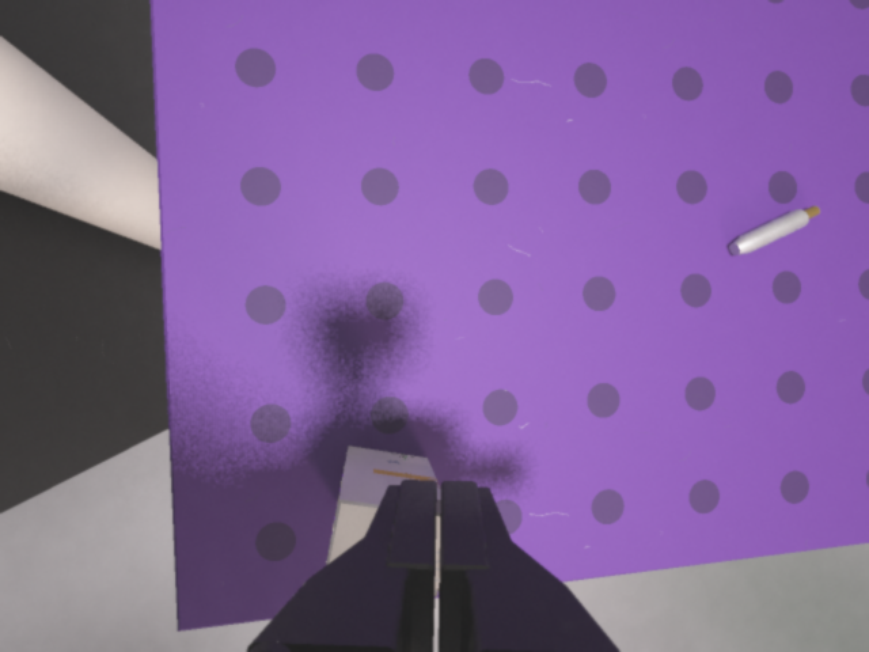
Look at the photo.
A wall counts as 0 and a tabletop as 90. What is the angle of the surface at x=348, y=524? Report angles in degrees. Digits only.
90

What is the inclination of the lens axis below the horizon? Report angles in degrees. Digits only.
82

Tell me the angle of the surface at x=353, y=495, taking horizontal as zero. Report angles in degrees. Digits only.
89

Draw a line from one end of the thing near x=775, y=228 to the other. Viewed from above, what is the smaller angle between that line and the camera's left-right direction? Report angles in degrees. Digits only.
24

